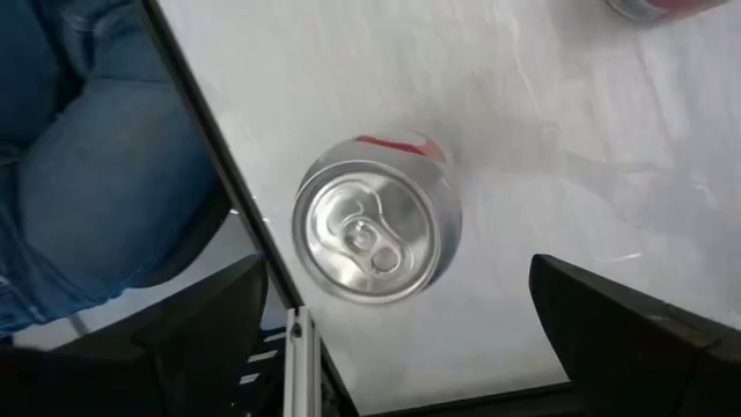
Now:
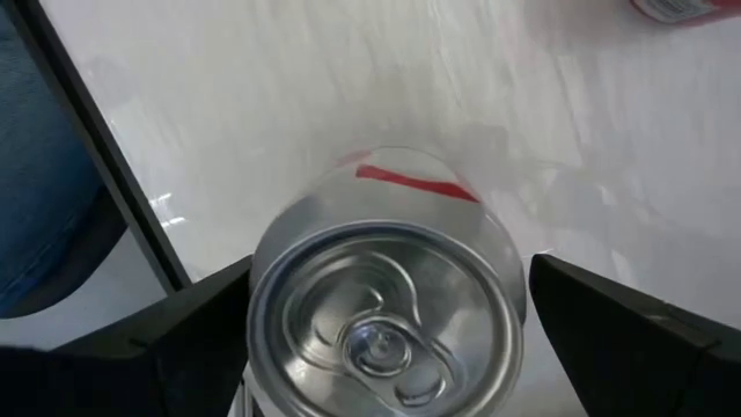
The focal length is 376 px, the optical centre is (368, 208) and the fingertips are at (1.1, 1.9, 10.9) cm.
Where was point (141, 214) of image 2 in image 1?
[246, 204]
